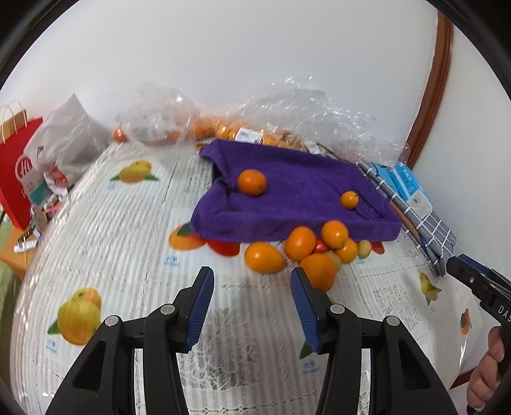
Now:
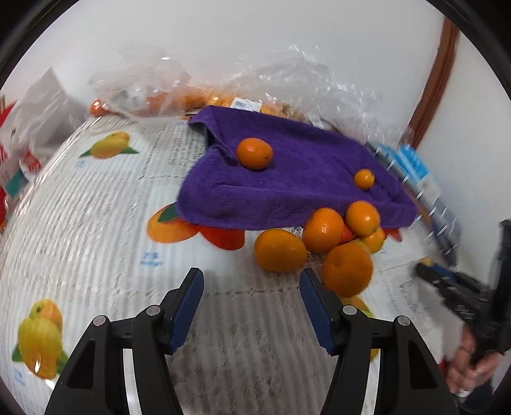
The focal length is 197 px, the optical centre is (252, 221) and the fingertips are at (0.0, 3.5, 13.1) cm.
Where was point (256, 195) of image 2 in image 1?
[247, 218]
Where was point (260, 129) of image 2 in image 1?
[260, 159]
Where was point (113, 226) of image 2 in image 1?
[143, 237]
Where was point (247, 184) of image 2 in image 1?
[244, 209]
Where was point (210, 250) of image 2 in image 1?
[214, 256]
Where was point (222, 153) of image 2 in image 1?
[224, 184]
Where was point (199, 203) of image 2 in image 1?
[207, 224]
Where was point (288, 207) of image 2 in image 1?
[272, 226]
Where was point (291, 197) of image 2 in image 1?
[273, 219]
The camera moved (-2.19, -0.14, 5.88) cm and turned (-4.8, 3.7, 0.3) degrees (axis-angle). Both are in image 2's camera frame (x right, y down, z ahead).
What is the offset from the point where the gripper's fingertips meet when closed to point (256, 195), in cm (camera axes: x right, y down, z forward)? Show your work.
Match in image 1: (247, 218)
Lens distortion: small
Corrected for the turn = (247, 218) rotated by (4.8, -3.7, -0.3) degrees = (234, 201)
Shift in x = 234 − 256 = -22 px
Pixels from centre = 234 − 252 = -18 px
Depth = (focal length × move right − pixels from centre × move ahead) / shift = (197 × (-2.19) − (-18) × 5.88) / (-22) = (-431.43 − (-105.84)) / (-22) = -325.59 / (-22) = 14.8 cm
Right of the camera = (x − centre x) × depth / focal length = (256 − 252) × 14.8 / 197 = 0.3 cm
Down from the camera = (y − centre y) × depth / focal length = (195 − 221) × 14.8 / 197 = -2.0 cm
Offset = (right, down, depth) − fingertips = (0.3, -2.0, 14.8) − (0.0, 3.5, 13.1) = (0.3, -5.5, 1.7) cm
Between the fingers? no
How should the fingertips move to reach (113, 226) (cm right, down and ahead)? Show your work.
Match in image 1: (143, 237)
Lens distortion: too large to triangulate
Depth ≈ 13.4 cm
Right of the camera ≈ -11.5 cm
Down from the camera ≈ 0.4 cm
Offset = (right, down, depth) − fingertips = (-11.5, 0.4, 13.4) − (0.0, 3.5, 13.1) = (-11.5, -3.1, 0.3) cm
Between the fingers? no
